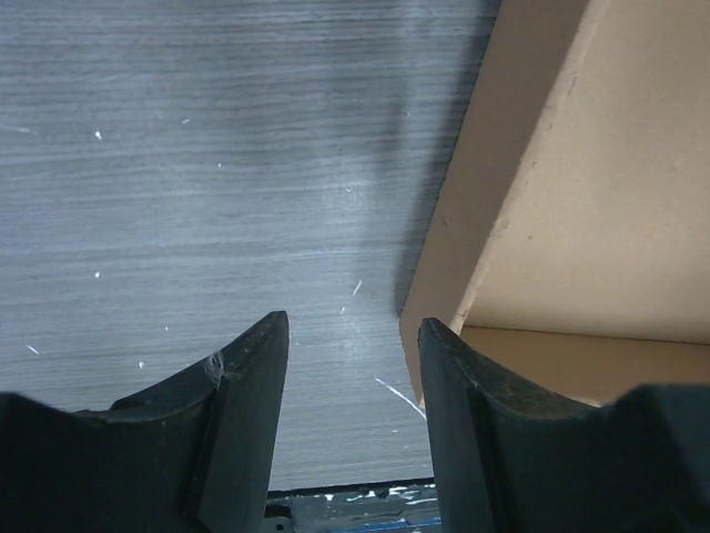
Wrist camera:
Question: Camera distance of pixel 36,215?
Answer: ~0.194 meters

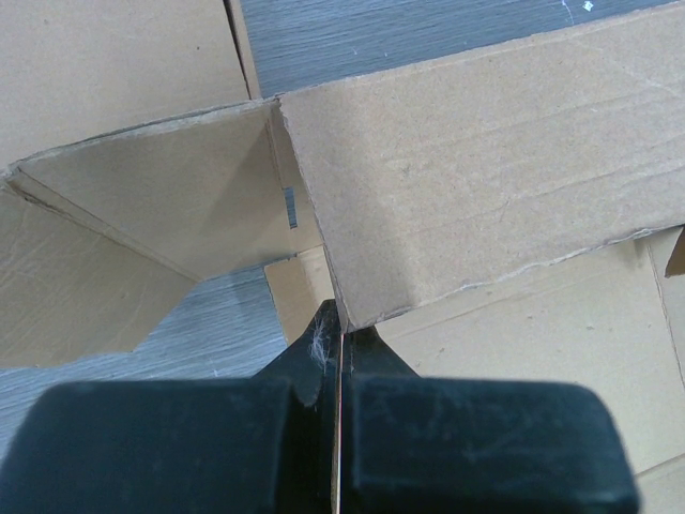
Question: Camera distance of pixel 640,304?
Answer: ~0.315 meters

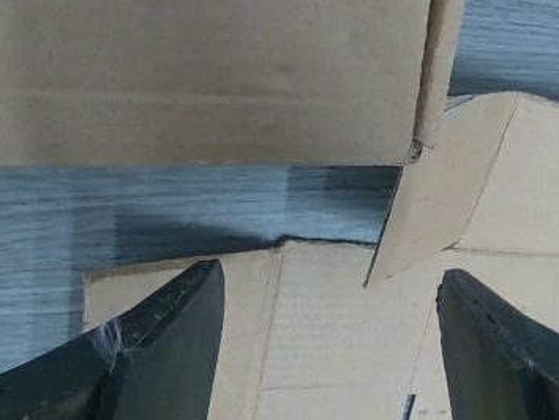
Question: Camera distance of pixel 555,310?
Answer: ~0.238 meters

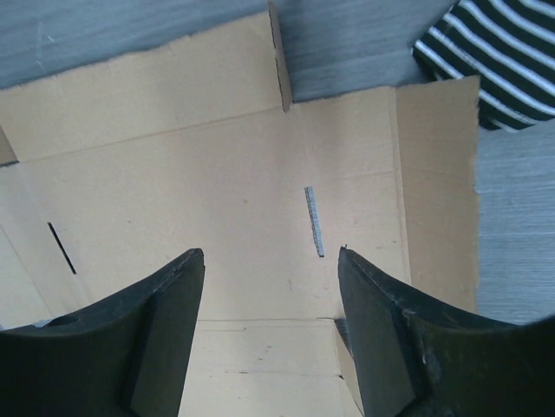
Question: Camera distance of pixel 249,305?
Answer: ~0.312 meters

